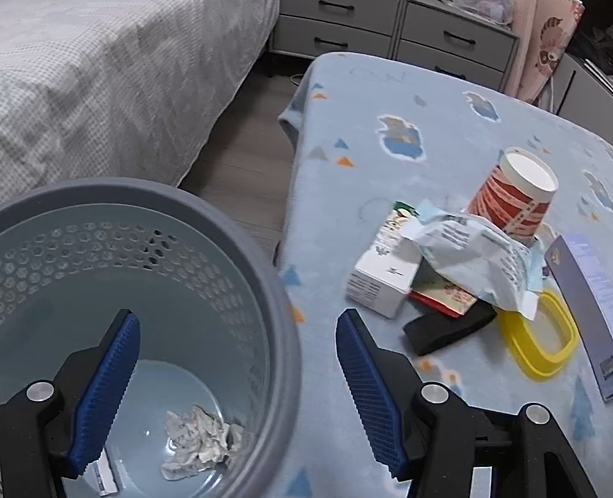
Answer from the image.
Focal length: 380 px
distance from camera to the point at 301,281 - 25 cm
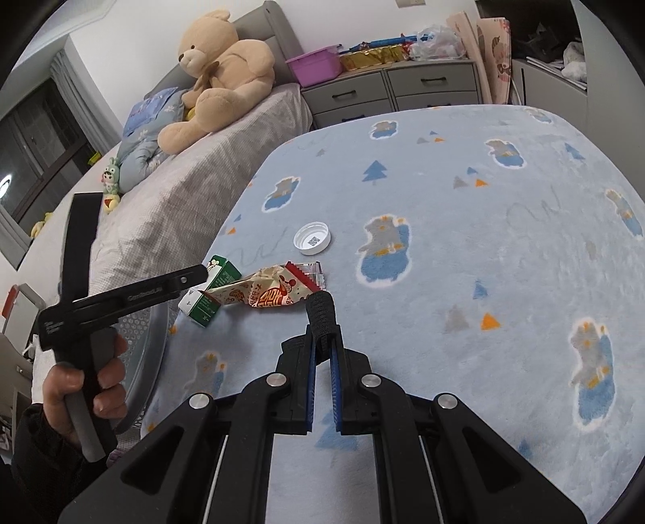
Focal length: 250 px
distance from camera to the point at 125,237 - 46 cm
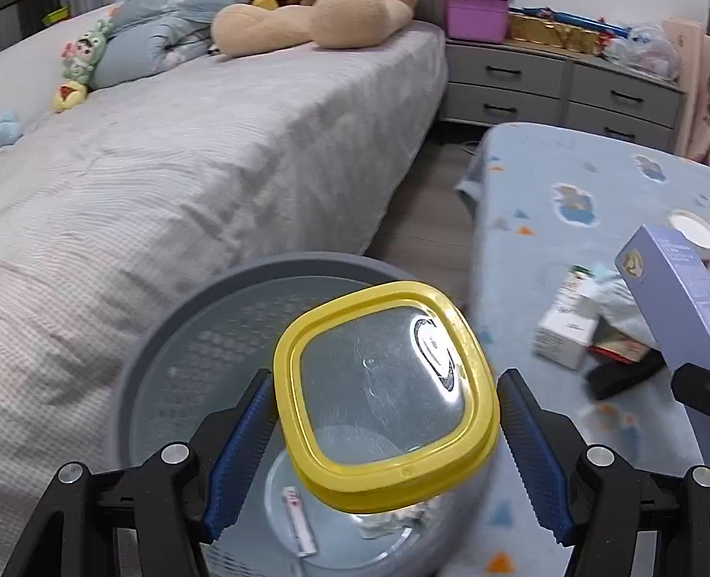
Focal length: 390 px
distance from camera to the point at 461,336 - 11 cm
